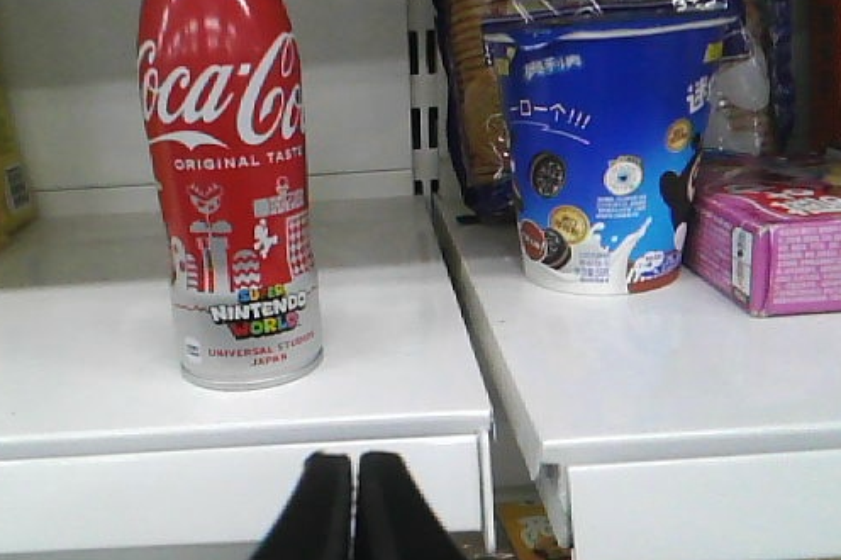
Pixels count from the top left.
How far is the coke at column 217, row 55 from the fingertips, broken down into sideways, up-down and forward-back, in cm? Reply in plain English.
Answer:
3.9 centimetres to the left, 4.9 centimetres up and 15.8 centimetres forward from the fingertips.
